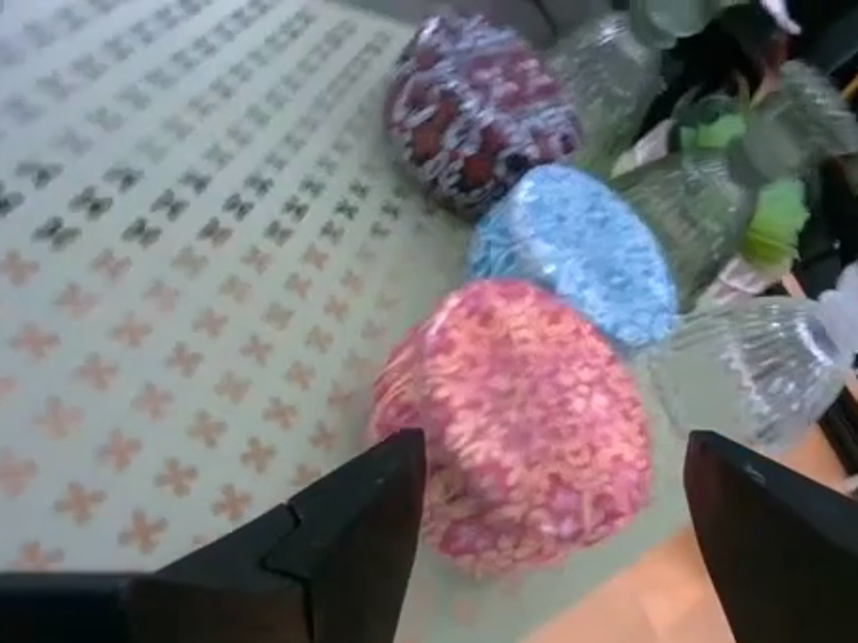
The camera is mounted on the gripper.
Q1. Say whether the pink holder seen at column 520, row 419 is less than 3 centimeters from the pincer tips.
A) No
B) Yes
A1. B) Yes

